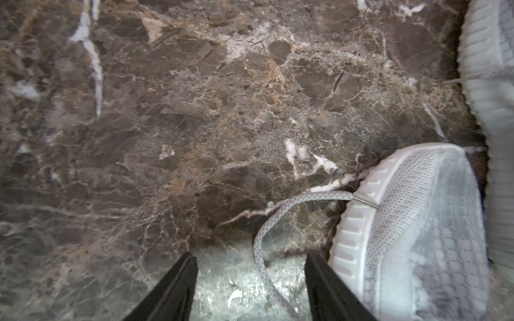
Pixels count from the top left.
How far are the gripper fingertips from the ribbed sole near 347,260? 6.7 centimetres away.
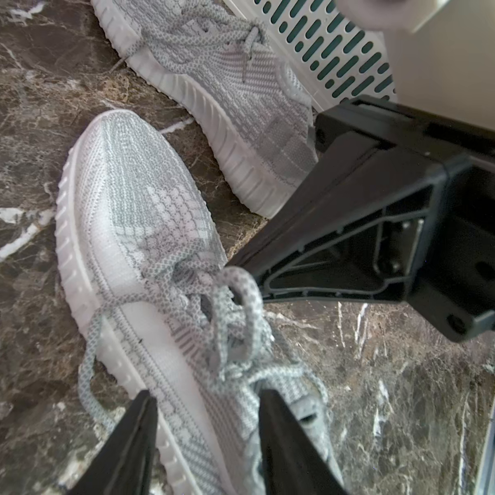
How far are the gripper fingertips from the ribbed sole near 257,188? 14.9 centimetres away.
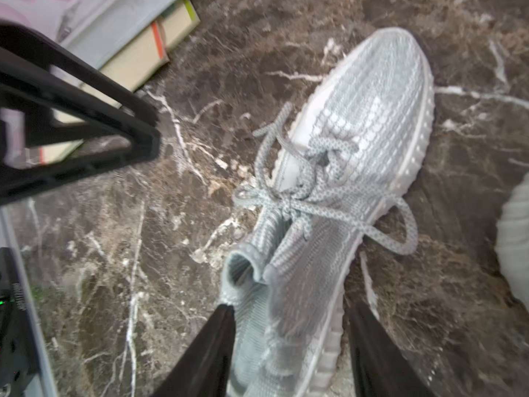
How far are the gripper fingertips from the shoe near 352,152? 9.5 centimetres away.
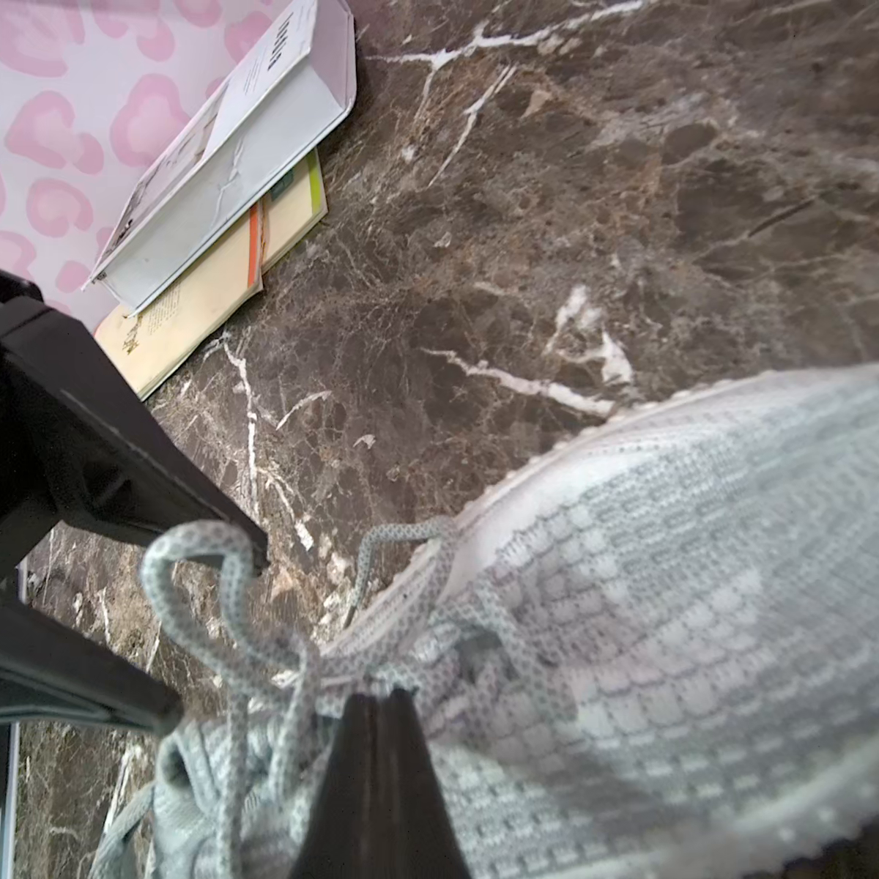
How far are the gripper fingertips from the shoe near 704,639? 6.6 centimetres away.
